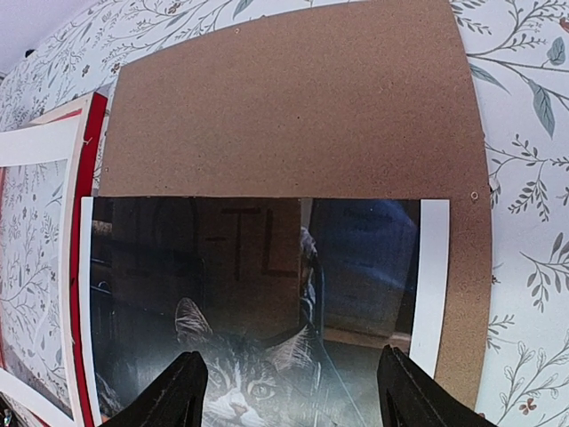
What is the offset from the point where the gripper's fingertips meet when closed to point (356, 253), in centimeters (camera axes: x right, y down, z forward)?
(3.8, -2.9, 7.1)

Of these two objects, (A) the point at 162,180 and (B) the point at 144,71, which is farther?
(B) the point at 144,71

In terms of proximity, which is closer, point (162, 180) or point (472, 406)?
point (472, 406)

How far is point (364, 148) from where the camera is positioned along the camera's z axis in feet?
0.555

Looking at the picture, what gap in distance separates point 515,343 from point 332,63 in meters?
0.209

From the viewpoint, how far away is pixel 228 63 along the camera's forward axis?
0.210 m

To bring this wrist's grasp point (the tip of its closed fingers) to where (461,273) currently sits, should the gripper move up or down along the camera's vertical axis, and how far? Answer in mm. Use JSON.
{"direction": "up", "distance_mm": 19}

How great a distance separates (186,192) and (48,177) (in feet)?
0.790

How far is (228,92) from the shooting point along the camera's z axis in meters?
0.206

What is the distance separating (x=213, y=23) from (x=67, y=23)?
0.373 metres

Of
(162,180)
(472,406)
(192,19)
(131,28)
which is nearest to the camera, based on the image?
(472,406)

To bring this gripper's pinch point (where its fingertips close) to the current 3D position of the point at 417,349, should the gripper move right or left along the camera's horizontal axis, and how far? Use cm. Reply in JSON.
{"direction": "right", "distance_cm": 7.1}

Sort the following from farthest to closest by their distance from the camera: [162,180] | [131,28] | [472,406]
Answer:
[131,28] > [162,180] > [472,406]

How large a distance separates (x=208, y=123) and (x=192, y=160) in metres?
0.029

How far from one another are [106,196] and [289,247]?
0.577 ft

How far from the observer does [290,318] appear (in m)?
0.173

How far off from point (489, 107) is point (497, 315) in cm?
12.3

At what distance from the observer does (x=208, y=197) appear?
20.0 centimetres

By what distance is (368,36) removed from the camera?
17.6cm

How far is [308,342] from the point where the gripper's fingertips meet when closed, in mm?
79

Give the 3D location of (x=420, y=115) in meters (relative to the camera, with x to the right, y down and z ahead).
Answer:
(0.079, -0.056, 0.160)

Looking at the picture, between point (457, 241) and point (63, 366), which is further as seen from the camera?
point (63, 366)

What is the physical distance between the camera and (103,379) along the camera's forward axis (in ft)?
0.720

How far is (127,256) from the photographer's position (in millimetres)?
220

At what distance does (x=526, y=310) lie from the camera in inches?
5.11

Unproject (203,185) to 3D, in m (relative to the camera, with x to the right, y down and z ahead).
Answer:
(-0.057, -0.018, 0.203)

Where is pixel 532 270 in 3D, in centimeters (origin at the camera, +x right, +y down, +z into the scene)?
(14.1, 3.4, 13.1)
